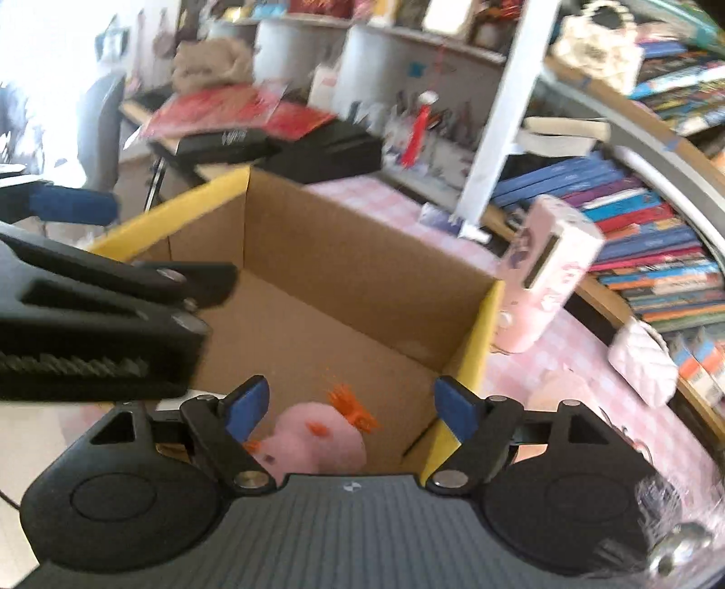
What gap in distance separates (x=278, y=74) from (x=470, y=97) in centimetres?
62.5

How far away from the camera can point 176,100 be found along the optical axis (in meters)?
0.707

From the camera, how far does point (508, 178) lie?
52.6 centimetres

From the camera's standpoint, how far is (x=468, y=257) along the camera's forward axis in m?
0.481

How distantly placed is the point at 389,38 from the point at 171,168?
0.594 meters

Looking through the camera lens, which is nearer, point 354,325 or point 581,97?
point 354,325

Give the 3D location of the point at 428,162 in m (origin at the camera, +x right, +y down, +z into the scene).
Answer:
(0.180, -0.313, 0.710)

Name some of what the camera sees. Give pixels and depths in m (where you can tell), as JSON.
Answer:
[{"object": "pink plush toy", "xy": [317, 442]}, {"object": "tabletop", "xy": [567, 358], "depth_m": 0.368}, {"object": "pink carton", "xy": [548, 281], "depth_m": 0.283}, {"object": "white quilted pouch", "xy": [644, 358]}]

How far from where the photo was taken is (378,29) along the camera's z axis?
0.547 metres

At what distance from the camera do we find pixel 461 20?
1.129 feet

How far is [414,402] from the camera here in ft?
0.921

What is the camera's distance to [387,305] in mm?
290

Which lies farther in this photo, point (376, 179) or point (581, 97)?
point (376, 179)

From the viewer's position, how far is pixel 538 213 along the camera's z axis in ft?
0.917

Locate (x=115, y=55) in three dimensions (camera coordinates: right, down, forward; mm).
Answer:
(-1527, -1599, 1343)

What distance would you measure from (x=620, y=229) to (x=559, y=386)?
35.8cm

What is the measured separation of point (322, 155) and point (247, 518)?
0.587 m

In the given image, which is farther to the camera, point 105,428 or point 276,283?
point 276,283
